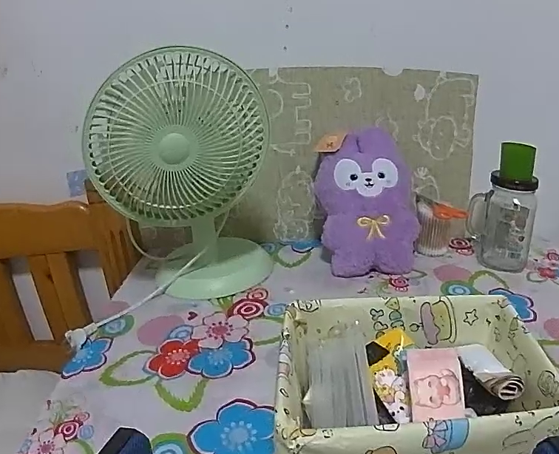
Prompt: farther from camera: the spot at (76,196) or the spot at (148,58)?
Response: spot at (76,196)

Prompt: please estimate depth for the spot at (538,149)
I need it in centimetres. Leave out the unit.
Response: 67.9

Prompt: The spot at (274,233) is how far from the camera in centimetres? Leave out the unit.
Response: 75.6

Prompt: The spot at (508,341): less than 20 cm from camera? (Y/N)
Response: N

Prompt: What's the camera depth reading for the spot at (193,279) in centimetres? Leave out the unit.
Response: 60.8

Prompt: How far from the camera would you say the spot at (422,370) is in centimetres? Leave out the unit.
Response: 29.8

